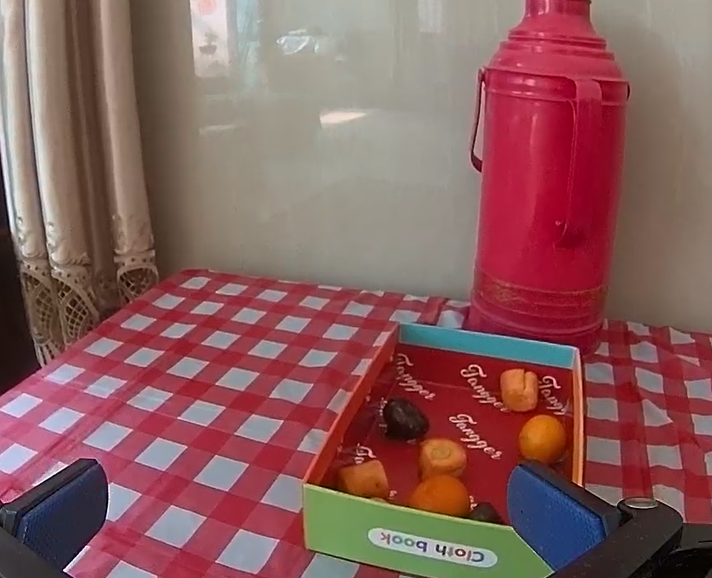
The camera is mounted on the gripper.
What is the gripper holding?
Nothing; its jaws are open.
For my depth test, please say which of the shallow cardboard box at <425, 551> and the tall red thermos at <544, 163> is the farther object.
The tall red thermos.
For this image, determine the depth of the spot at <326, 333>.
0.676 metres.
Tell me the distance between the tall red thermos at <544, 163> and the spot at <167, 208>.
0.571 metres.
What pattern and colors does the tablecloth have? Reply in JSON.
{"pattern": "checkered", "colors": ["red", "white"]}
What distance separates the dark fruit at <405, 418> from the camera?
0.483 metres.
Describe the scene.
An open box holding orange and dark fruit or vegetable-like items sits on a table with a checkered cloth. A tall pinkish-red thermos stands behind it against a pale wall, and a beige curtain hangs on the left. Two blue-padded gripper jaws show at the bottom of the view.
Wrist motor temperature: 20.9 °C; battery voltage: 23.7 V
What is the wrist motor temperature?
20.9 °C
